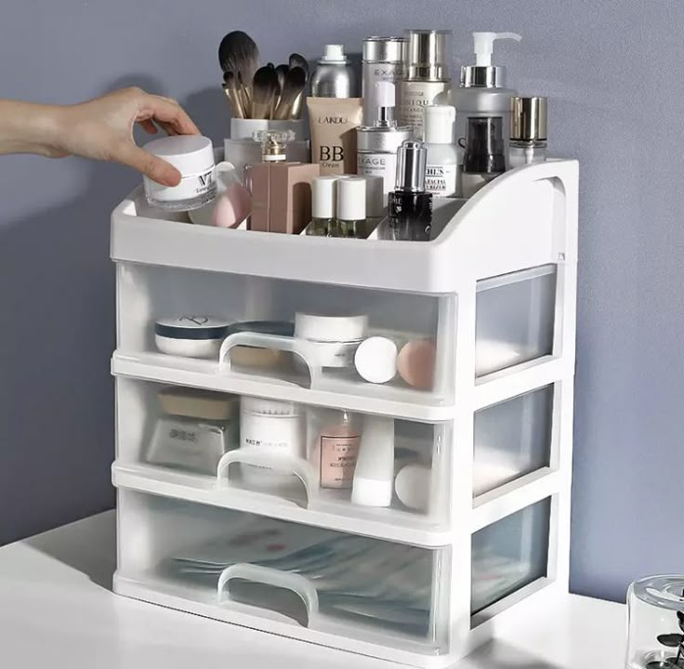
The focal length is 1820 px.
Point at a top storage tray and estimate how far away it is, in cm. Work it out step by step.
Position in the image: (409, 268)
Opposite edges: (111, 256), (569, 227)
Span in the image = √((569 - 111)² + (256 - 227)²) = 459 px
Real span ≈ 34.5 cm
Depth = focal length · real span / span in the image = 1820 · 34.5 / 459 = 136.8 cm
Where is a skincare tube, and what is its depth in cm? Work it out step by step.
Position in the image: (374, 464)
Opposite edges: (370, 505), (379, 416)
Span in the image = √((379 - 370)² + (505 - 416)²) = 89 px
Real span ≈ 6.7 cm
Depth = focal length · real span / span in the image = 1820 · 6.7 / 89 = 137.0 cm
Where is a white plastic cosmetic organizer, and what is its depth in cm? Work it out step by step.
Position in the image: (442, 427)
Opposite edges: (119, 561), (572, 301)
Span in the image = √((572 - 119)² + (561 - 301)²) = 522 px
Real span ≈ 40.1 cm
Depth = focal length · real span / span in the image = 1820 · 40.1 / 522 = 139.8 cm
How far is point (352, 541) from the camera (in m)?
1.381
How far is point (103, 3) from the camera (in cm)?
173.7
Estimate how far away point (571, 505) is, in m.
1.528
